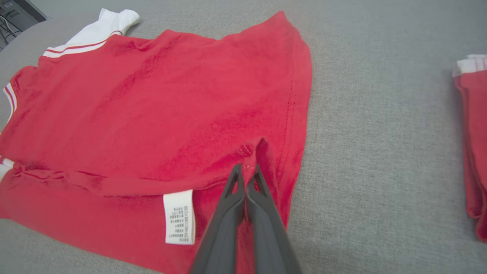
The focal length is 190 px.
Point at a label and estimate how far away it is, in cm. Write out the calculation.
Location: (179, 216)
Edges: (178, 192), (180, 244)
Span in pixels = √((180 − 178)² + (244 − 192)²) = 52 px
Actual span ≈ 3.2 cm
Distance = focal length × actual span / span in pixels = 190 × 3.2 / 52 = 11.7 cm
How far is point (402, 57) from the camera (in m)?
0.17
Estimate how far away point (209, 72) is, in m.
0.19
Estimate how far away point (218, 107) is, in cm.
17.6
